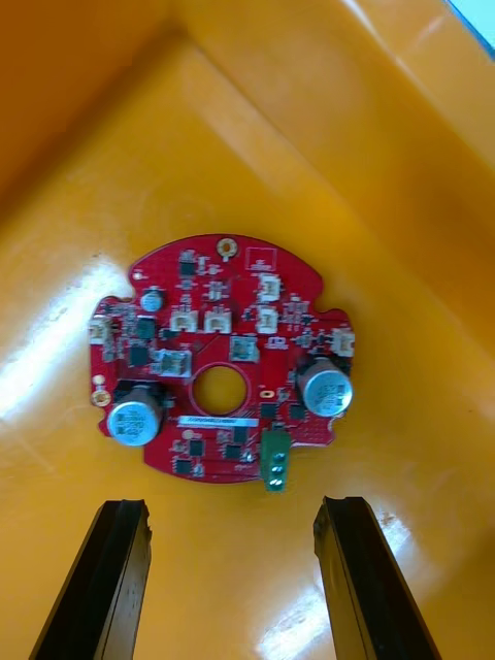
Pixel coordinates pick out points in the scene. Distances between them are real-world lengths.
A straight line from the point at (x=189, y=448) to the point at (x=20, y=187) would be 11.0 centimeters long.
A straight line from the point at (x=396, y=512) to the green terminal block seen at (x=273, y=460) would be 6.0 centimeters long.
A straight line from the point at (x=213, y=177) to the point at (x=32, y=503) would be 13.9 centimeters long.
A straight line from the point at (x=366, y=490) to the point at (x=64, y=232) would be 14.9 centimeters long.
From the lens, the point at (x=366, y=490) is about 15.6 centimeters away.
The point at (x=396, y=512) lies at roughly 15.7 centimeters from the camera.
